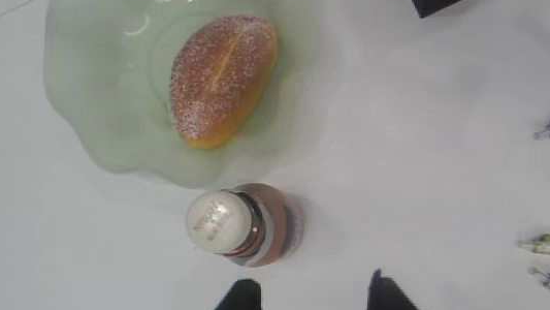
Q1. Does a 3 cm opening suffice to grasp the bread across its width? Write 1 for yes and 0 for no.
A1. 0

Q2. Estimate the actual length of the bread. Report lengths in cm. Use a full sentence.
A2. The object referred to as the bread is roughly 10.6 cm long.

